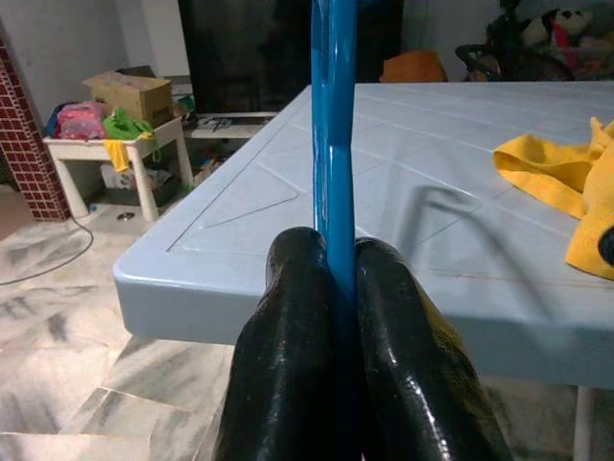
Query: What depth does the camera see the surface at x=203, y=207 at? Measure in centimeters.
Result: Around 29.8 cm
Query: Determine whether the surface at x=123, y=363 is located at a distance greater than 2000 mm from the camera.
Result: No
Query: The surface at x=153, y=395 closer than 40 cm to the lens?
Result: No
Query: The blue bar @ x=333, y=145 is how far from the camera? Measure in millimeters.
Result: Around 87 mm
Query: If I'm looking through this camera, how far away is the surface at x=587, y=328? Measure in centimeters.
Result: Around 17.9 cm
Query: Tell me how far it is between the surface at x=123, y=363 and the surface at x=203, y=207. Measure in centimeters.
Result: Around 103.6 cm
